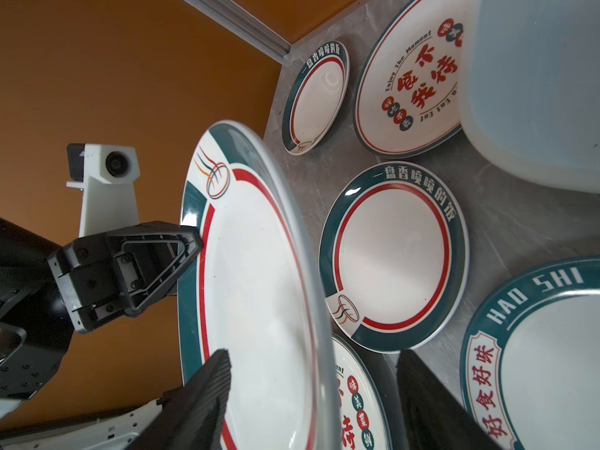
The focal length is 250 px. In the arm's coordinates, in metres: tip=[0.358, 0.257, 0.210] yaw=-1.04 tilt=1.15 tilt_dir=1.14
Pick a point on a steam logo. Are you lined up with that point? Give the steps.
Steam logo: at (347, 310)
Where the gripper would land if lowered straight down: (493, 340)
Offset right in the picture: about -0.157 m
Offset up in the picture: about 0.029 m
Picture right, in the arm's axes = (cos(yaw), sin(yaw)) = (cos(-1.04), sin(-1.04)) = (0.506, -0.862)
Picture up, in the arm's axes = (-sin(yaw), cos(yaw)) = (0.862, 0.506)
Move = offset right * picture right + offset up * picture up = -0.157 * (0.506, -0.862) + 0.029 * (0.862, 0.506) = (-0.054, 0.150) m
Target = tip + move = (0.358, 0.257) + (-0.054, 0.150) = (0.304, 0.407) m
Length of the move = sqrt((-0.054)^2 + 0.150^2) = 0.159 m
Lined up (within 0.02 m)? 0.159 >= 0.02, so no
